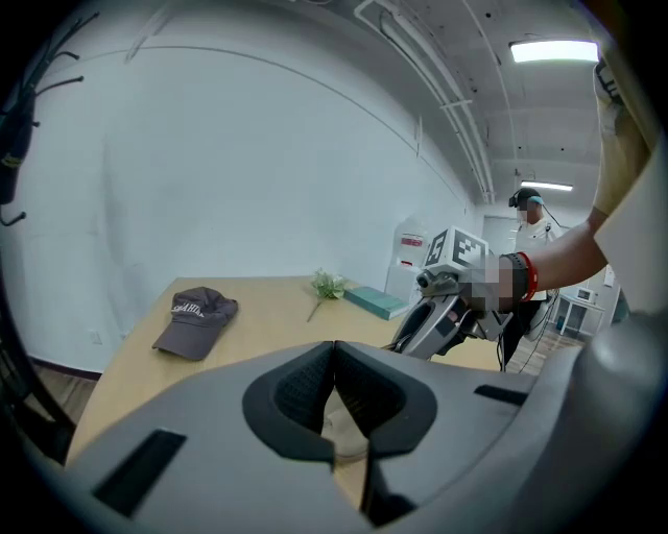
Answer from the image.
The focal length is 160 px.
Query: At what distance from the camera does the surface at <230, 220> appear?
Result: 775 millimeters
Query: What distance is the surface at <463, 269> from the camera at?
Result: 156 millimeters
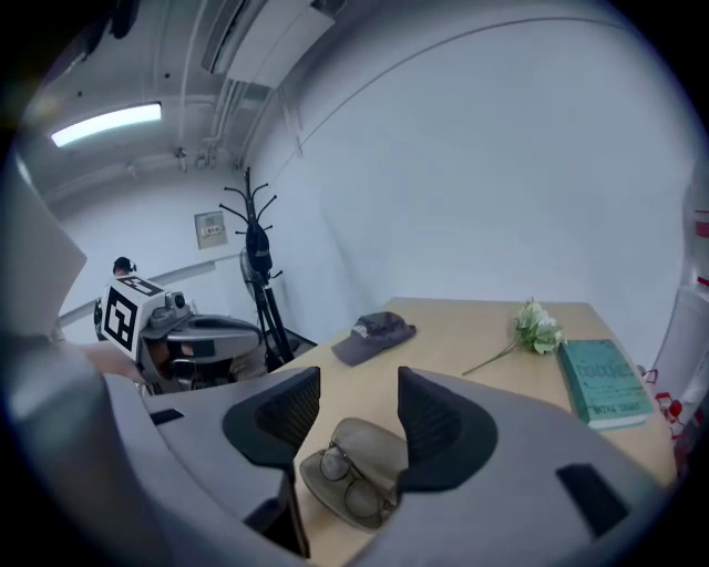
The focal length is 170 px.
Query: At what distance from the camera does the surface at <399, 286> appear?
Result: 1118 millimeters
Query: What distance is the surface at <310, 141> from the camera at?
Result: 1296 millimeters
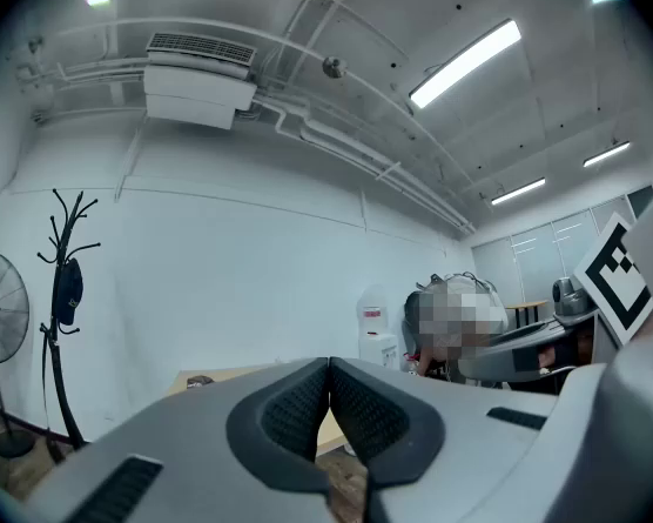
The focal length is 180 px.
Query: At what distance from the camera does the surface at <293, 203> appear?
Result: 2021 millimeters
Query: What distance is the surface at <419, 214> from the camera at?
Result: 3621 millimeters
